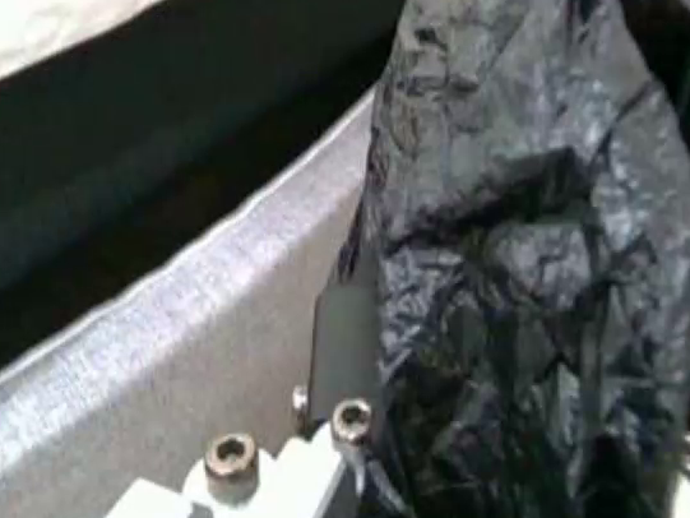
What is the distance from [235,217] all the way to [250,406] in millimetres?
110

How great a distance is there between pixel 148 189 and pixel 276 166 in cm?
10.5

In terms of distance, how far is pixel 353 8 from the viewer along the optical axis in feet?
1.660

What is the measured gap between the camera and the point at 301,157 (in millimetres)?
492

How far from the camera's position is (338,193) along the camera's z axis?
494 mm

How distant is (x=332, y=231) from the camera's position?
1.597 feet

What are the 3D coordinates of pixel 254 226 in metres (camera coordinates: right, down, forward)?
(-0.065, -0.017, 0.447)

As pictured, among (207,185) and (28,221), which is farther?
(207,185)

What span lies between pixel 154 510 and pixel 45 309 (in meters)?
0.323

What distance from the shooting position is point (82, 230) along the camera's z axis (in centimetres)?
38.2

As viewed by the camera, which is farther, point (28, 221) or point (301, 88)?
point (301, 88)

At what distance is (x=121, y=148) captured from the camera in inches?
14.98

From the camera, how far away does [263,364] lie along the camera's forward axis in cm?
46.7

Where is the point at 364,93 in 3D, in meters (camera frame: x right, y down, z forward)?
(0.017, -0.109, 0.552)

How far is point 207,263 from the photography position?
0.420 meters

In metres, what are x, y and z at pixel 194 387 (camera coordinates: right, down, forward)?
(-0.099, 0.064, 0.411)

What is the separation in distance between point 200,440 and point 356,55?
0.267 m

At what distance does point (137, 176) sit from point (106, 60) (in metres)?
0.062

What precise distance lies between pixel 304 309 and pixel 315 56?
0.483 ft

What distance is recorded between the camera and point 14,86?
0.319m
